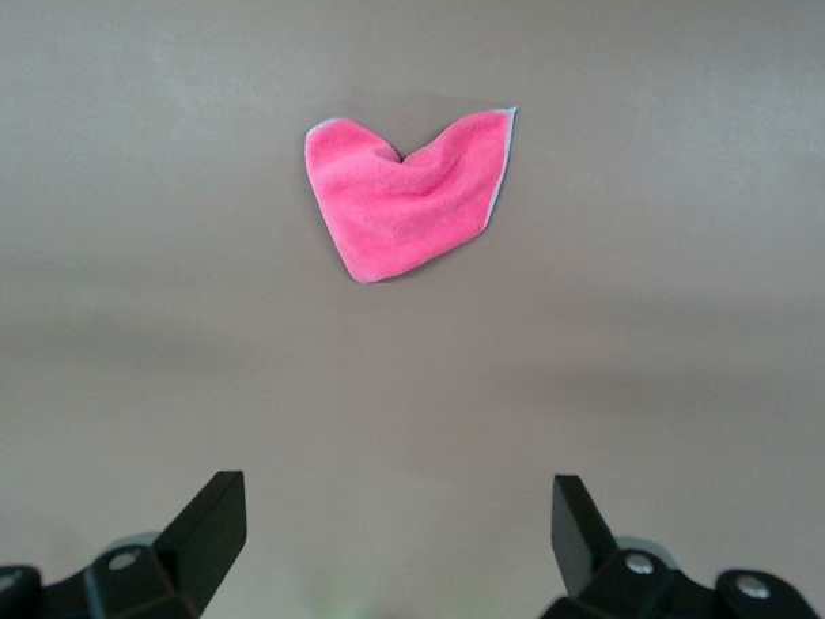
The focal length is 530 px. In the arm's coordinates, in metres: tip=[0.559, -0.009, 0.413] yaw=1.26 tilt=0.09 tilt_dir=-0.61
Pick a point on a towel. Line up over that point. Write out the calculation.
Towel: at (394, 211)
Where the gripper would land: (434, 273)
Gap right in the image: about -0.038 m
Gap up in the image: about 0.067 m
Image right, in the arm's axes = (cos(yaw), sin(yaw)) = (cos(1.26), sin(1.26)) = (0.306, 0.952)
Image up, in the arm's axes = (-sin(yaw), cos(yaw)) = (-0.952, 0.306)
Move = gap right * image right + gap up * image up = -0.038 * (0.306, 0.952) + 0.067 * (-0.952, 0.306) = (-0.075, -0.016) m
Goal = tip + move = (0.559, -0.009) + (-0.075, -0.016) = (0.484, -0.025) m
Distance to move = sqrt((-0.075)^2 + (-0.016)^2) = 0.077 m
Already lined up (within 0.02 m)? 0.077 >= 0.02, so no
